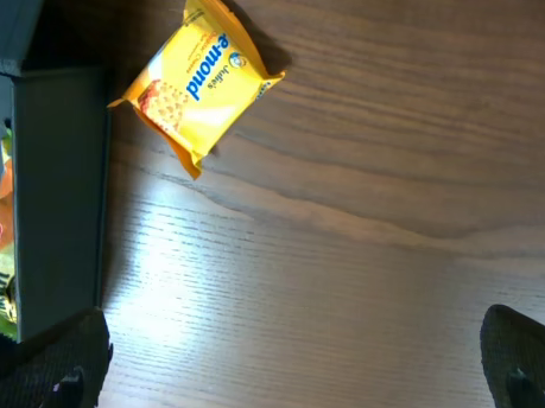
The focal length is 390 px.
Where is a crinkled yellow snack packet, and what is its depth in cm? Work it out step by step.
Position in the image: (203, 78)
Edges: (155, 128), (242, 26)
Size in the image = sqrt((242 - 155)**2 + (128 - 26)**2) = 134 px
Physical size ~ 6.9 cm
Distance from the camera = focal length * physical size / size in the image = 390 * 6.9 / 134 = 20.1 cm
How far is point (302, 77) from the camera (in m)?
0.214
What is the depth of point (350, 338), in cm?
27.8
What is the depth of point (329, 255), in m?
0.254
